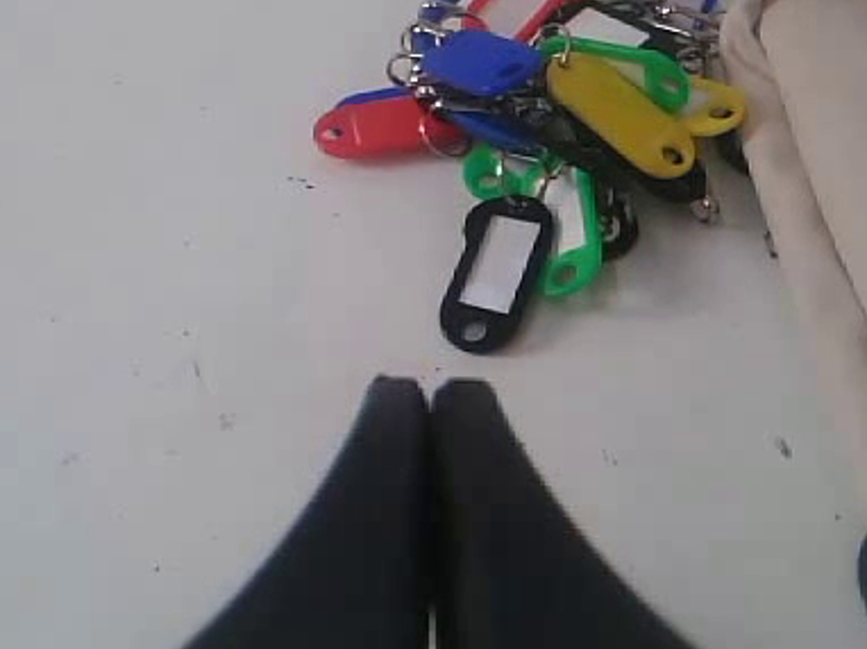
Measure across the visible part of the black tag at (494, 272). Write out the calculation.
Real size ≈ 2.0 cm
Edge pixels: (460, 263), (536, 285)
Size in pixels = √((536 − 460)² + (285 − 263)²) = 79 px
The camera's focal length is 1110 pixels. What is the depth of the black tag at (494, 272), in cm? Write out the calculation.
Distance = focal length × real size / size in pixels = 1110 × 2.0 / 79 = 28.1 cm
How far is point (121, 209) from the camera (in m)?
0.302
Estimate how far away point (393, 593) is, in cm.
7.7
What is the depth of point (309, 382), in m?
0.261
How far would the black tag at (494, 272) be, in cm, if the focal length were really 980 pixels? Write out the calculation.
Distance = focal length × real size / size in pixels = 980 × 2.0 / 79 = 24.8 cm
